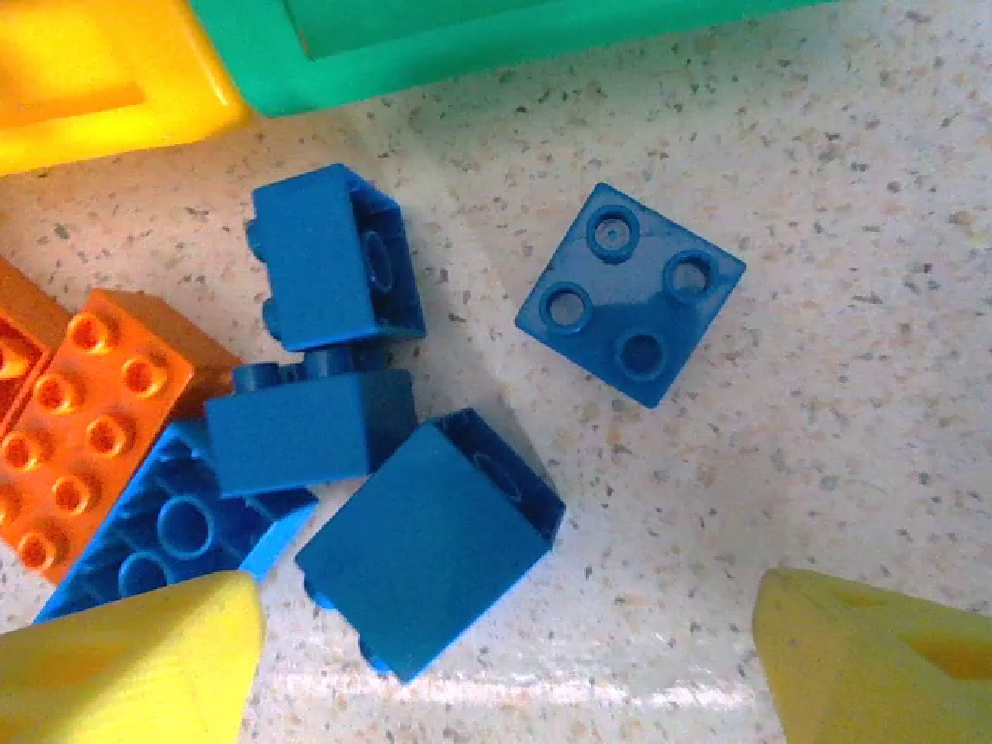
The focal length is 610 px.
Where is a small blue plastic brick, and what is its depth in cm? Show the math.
Location: (628, 295)
Edges: (556, 250), (702, 339)
Size in pixels = sqrt((702 - 556)^2 + (339 - 250)^2) = 171 px
Actual size: about 3.1 cm
Depth = focal length * actual size / size in pixels = 610 * 3.1 / 171 = 11.1 cm
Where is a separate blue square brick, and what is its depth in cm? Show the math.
Location: (326, 233)
Edges: (314, 170), (348, 341)
Size in pixels = sqrt((348 - 314)^2 + (341 - 170)^2) = 174 px
Actual size: about 3.2 cm
Depth = focal length * actual size / size in pixels = 610 * 3.2 / 174 = 11.2 cm
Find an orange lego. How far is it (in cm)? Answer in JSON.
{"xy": [132, 368], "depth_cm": 12.9}
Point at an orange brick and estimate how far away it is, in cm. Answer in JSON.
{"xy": [33, 318], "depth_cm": 14.4}
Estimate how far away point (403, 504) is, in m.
0.108
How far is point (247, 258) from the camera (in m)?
0.148
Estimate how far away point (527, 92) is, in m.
0.134
